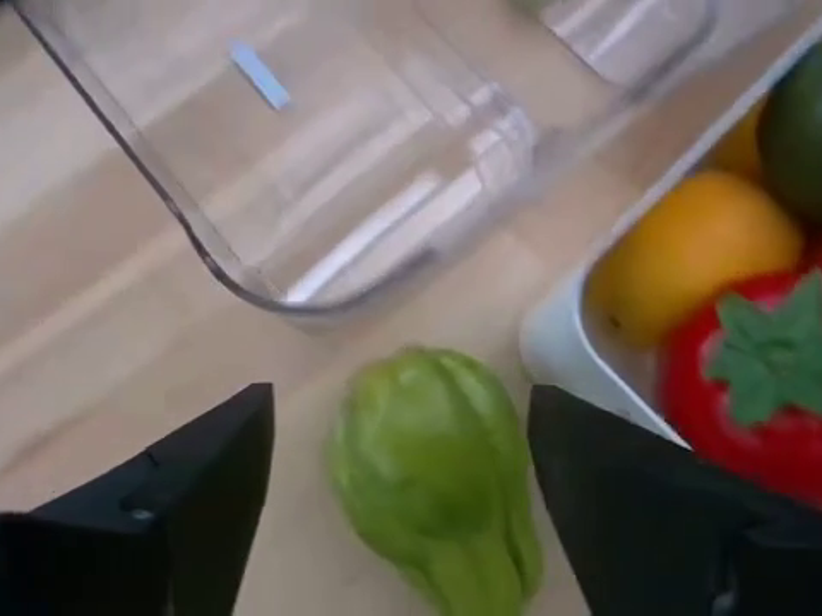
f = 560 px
How far is the green ribbed vegetable at (x=428, y=456) from where the fingertips are (cm)?
8 centimeters
How far is the red tomato at (x=749, y=420) from where the fingertips are (cm)?
11 centimeters
